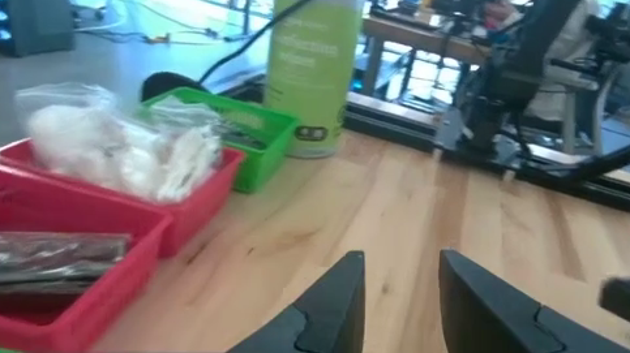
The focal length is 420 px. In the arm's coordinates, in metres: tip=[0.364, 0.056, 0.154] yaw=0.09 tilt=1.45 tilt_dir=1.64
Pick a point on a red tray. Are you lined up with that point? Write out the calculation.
Red tray: pixel (5, 199)
Where the gripper would land if lowered straight down: below the image
Error right in the image ≈ -0.251 m
Error up in the image ≈ 0.172 m
Image right, in the arm's axes = (cos(yaw), sin(yaw)) = (cos(0.09), sin(0.09)) = (0.996, 0.090)
Image up, in the arm's axes = (-sin(yaw), cos(yaw)) = (-0.090, 0.996)
Move = error right × image right + error up × image up = -0.251 × (0.996, 0.090) + 0.172 × (-0.090, 0.996) = (-0.265, 0.149) m
Goal = tip + move = (0.364, 0.056) + (-0.265, 0.149) = (0.099, 0.205) m
Distance to move = √((-0.265)² + 0.149²) = 0.304 m
Lined up (within 0.02 m)? 0.304 ≥ 0.02, so no
